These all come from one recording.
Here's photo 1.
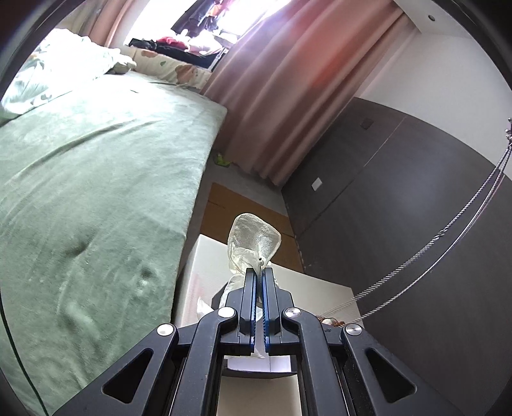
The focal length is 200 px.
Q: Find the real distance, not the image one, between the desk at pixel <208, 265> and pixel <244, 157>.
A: 1.363 m.
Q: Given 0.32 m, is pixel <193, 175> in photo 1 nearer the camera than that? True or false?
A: False.
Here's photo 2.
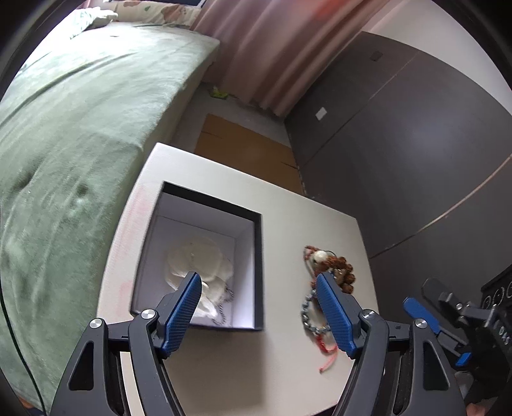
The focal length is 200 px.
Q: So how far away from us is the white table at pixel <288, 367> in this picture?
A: 0.177 m.
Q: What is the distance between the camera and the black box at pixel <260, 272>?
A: 0.166 m.
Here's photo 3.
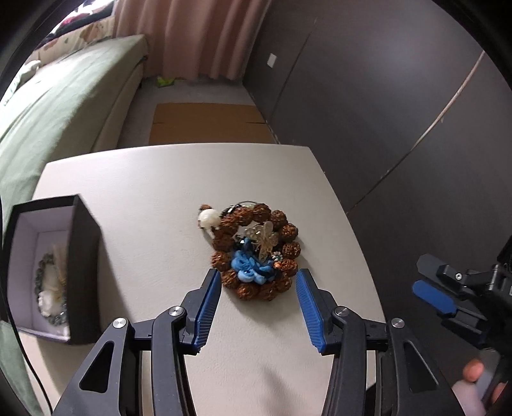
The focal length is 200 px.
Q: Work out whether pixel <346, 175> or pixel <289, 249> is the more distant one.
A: Pixel <346, 175>.
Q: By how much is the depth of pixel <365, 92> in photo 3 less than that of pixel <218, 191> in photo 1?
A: 0.809 m.
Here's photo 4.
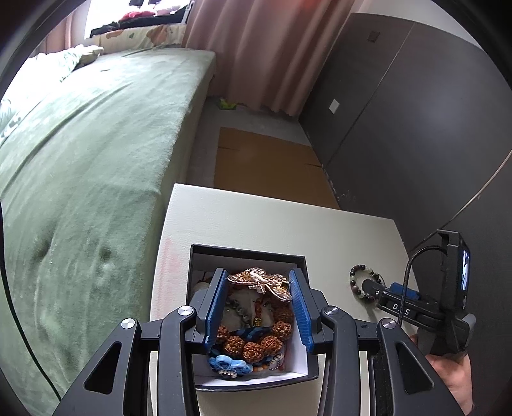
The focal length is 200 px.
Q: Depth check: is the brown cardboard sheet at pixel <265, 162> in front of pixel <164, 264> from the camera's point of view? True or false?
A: False.
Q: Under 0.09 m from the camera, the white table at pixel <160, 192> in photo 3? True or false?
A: False.
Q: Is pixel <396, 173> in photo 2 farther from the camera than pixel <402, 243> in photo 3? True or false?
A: True.
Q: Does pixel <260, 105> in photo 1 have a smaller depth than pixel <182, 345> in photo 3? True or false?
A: False.
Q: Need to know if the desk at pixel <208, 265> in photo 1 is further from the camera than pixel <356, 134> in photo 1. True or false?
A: False.
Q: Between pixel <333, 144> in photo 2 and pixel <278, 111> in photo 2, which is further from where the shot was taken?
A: Pixel <278, 111> in photo 2.
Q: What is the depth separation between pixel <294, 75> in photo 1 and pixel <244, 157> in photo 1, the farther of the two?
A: 0.412 m.
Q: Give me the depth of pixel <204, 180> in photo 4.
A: 0.836 m.
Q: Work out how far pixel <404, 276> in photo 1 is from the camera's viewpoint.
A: 0.601 m.
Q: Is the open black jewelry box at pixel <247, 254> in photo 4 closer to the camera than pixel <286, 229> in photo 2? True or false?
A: True.
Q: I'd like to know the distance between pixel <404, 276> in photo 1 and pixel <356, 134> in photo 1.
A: 1.003 m.
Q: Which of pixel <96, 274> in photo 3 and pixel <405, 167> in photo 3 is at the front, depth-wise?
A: Pixel <96, 274> in photo 3.
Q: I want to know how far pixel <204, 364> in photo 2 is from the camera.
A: 0.143 m.
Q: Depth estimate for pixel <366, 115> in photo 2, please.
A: 0.785 m.
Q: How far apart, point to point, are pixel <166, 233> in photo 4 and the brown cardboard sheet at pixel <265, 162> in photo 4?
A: 0.903 m.
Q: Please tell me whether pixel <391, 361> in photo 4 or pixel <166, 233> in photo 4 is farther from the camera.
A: Pixel <166, 233> in photo 4.
